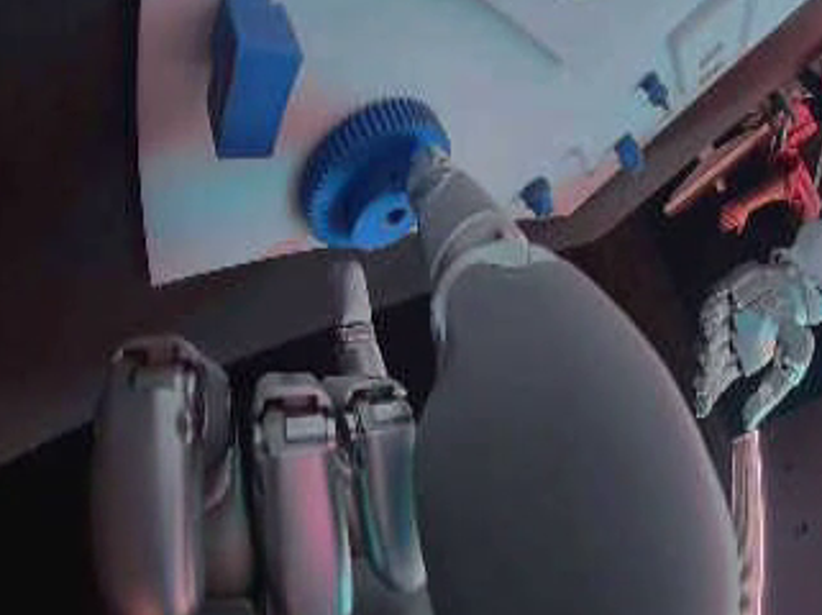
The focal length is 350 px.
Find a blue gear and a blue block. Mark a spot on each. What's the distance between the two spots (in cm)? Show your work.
Blue gear: at (354, 188), depth ≈ 11.2 cm
Blue block: at (257, 52), depth ≈ 4.5 cm
Gap across the image ≈ 0.3 cm
Depth gap = 11.2 - 4.5 = 6.7 cm
Straight-line distance = √(gap across the image² + depth gap²) = √(0.3² + 6.7²) = 6.7 cm
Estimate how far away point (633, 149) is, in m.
0.246
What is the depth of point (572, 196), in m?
0.319
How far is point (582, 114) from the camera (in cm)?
17.8
